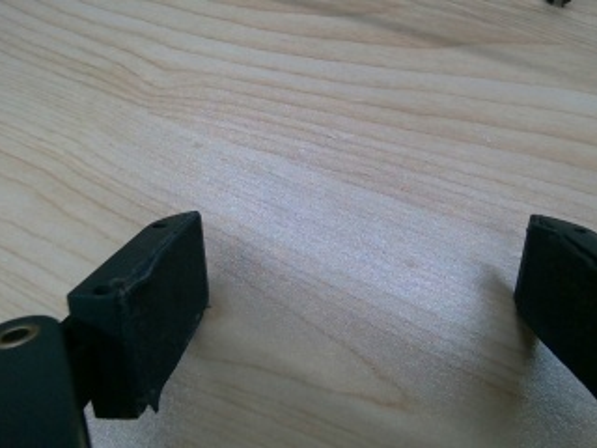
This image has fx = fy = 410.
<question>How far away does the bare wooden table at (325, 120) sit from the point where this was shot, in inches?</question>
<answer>5.1 in from the camera.</answer>
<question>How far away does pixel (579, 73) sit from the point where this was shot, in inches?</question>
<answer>5.2 in from the camera.</answer>
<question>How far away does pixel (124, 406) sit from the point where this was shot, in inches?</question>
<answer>2.6 in from the camera.</answer>
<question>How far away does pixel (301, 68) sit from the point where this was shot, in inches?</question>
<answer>5.5 in from the camera.</answer>
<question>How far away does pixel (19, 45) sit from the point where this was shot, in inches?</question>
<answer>6.0 in from the camera.</answer>
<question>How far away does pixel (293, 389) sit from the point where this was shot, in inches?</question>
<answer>3.7 in from the camera.</answer>
